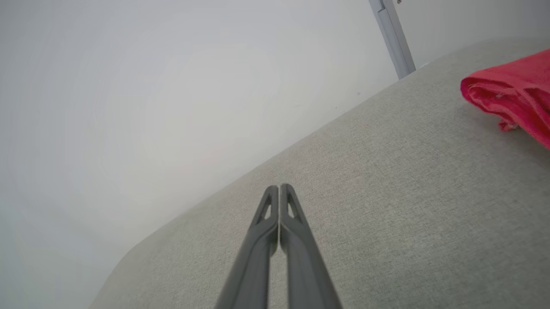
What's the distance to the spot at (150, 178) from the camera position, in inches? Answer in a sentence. Along the camera's viewing axis, the spot at (150, 178) is 24.1 inches out.
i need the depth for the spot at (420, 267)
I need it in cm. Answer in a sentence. The estimated depth of the spot at (420, 267) from the camera is 15.4 centimetres.
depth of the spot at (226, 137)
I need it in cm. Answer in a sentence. The range from the camera to the spot at (226, 137) is 60.7 centimetres.
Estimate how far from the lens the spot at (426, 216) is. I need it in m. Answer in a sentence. The spot at (426, 216) appears at a camera distance of 0.175 metres.
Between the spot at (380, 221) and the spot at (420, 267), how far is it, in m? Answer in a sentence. The estimated distance from the spot at (380, 221) to the spot at (420, 267) is 0.049 metres.
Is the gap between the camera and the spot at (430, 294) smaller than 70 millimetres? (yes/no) no
